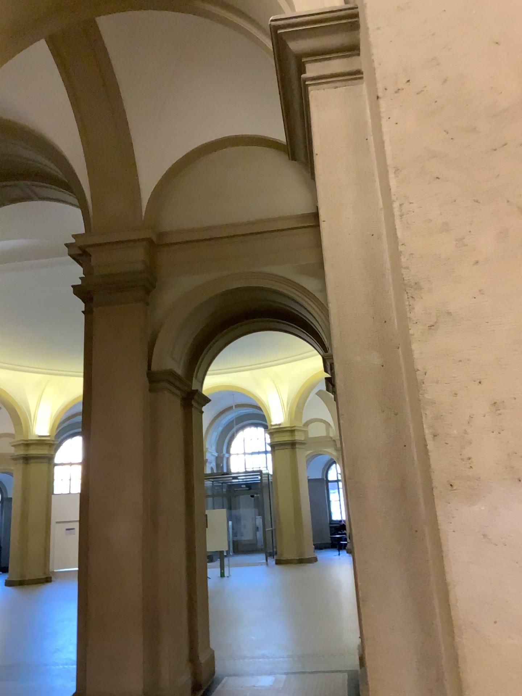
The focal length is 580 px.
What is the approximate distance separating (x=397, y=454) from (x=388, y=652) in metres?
0.47

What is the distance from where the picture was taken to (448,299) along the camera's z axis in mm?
1396

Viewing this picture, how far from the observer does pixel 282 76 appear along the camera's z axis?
1918 mm

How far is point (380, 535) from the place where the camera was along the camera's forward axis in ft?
4.78

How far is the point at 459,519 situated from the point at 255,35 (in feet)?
5.33

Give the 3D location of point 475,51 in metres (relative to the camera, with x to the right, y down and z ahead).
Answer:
(0.59, -0.78, 1.57)

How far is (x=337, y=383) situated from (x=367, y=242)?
423mm

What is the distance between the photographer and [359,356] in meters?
1.58

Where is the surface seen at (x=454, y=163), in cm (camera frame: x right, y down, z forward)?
(50, -46, 149)

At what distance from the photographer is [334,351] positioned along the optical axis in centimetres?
162

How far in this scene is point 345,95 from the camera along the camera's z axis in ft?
5.92

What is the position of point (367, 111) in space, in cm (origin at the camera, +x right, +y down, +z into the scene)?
(32, -69, 173)

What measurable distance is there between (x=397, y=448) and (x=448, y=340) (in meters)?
0.32

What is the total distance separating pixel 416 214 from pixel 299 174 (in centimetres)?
76

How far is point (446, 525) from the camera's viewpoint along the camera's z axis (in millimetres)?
1275

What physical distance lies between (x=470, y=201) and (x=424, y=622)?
1.01m

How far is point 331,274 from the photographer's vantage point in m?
1.67

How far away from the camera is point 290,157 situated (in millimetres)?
2121
